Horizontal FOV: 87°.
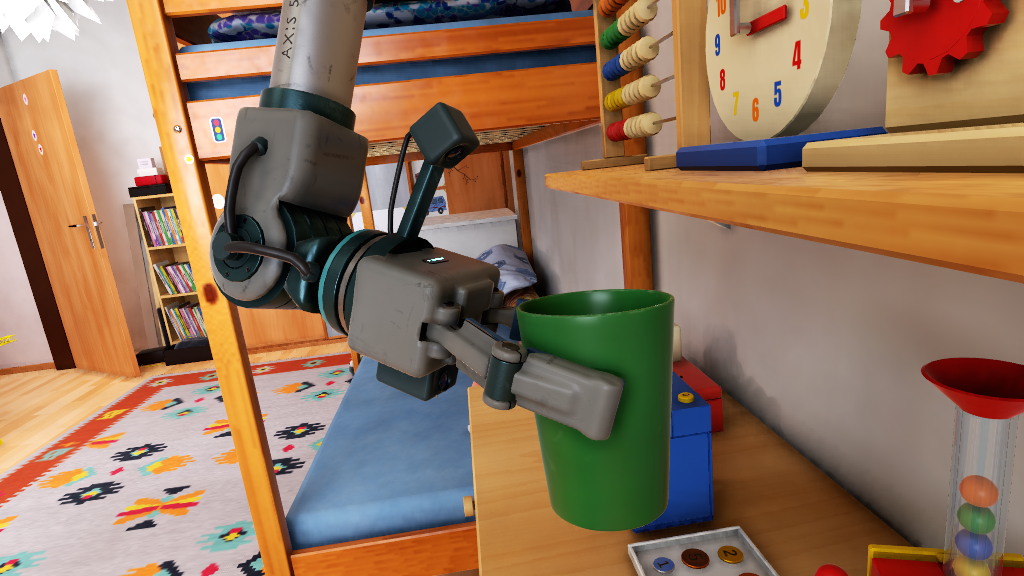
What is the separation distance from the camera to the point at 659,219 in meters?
1.11

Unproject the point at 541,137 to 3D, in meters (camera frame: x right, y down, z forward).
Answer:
(0.112, -0.569, 2.065)

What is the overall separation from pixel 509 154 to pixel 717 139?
3.09m

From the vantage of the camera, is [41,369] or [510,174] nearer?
[510,174]

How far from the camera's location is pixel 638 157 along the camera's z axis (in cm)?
81.5

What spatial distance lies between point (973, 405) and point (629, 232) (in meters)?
0.84

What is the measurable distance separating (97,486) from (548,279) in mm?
2168

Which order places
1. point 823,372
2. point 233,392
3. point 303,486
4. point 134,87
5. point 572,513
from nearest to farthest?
point 572,513 → point 823,372 → point 233,392 → point 303,486 → point 134,87

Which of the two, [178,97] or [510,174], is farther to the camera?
[510,174]

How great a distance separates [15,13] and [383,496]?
6.047 ft

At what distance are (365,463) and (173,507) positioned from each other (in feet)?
3.77

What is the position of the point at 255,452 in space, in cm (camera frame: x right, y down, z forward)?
(-54.5, 35.0, 116.1)

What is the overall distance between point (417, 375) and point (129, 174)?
480.8 cm

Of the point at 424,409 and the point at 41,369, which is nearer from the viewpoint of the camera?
the point at 424,409

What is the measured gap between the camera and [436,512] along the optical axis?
128.6cm

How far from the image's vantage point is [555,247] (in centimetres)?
240.4

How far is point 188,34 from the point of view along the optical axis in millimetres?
1127

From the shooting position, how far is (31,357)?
13.518ft

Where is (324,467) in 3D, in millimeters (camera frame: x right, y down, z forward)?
(-506, 484, 1473)

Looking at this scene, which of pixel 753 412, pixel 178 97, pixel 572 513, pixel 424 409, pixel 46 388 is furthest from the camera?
pixel 46 388

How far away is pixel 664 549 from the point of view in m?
0.56

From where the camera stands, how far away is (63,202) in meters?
3.55

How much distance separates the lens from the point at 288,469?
2274mm
